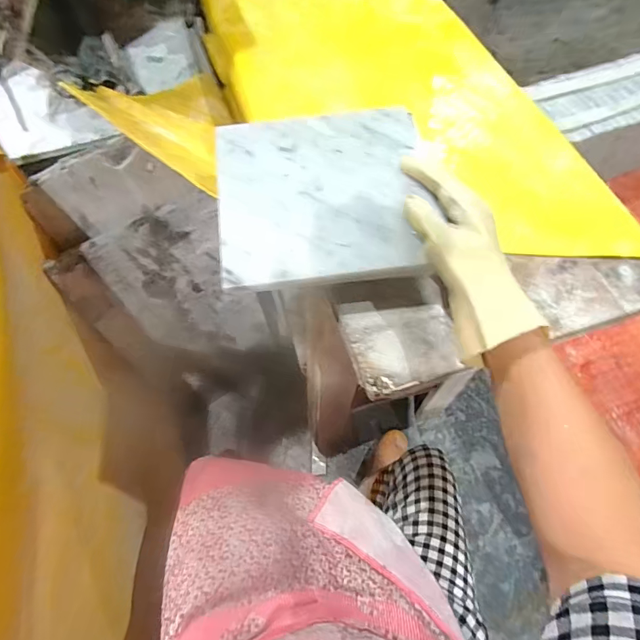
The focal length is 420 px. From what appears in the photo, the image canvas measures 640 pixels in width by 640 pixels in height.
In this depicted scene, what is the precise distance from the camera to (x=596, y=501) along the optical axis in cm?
26.2

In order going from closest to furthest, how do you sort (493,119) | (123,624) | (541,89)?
(493,119) → (123,624) → (541,89)

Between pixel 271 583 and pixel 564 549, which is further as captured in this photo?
pixel 271 583

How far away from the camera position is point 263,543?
1.717ft

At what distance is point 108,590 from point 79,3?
0.90 m

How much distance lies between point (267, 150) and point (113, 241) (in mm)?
400

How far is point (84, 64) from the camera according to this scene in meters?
0.61

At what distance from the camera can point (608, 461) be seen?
0.27 m

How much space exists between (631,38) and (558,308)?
170.9 cm

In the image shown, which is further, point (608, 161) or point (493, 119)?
point (608, 161)

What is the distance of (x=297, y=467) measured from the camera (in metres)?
1.06

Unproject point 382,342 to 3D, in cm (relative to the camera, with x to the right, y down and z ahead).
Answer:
(5.4, 2.0, 36.3)

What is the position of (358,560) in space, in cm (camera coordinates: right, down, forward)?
(5.0, 31.7, 53.6)

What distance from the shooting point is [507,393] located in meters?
0.32

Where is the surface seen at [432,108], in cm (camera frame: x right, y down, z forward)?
(13.6, -25.7, 52.4)

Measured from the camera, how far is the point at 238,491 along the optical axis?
58.7 cm

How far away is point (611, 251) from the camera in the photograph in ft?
1.31

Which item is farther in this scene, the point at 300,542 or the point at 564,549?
the point at 300,542

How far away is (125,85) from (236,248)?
44.7 centimetres

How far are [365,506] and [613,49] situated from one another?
1818mm

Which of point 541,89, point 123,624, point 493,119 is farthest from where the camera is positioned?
point 541,89

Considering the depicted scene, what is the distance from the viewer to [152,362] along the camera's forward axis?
0.89 m

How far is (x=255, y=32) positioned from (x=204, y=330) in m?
0.56
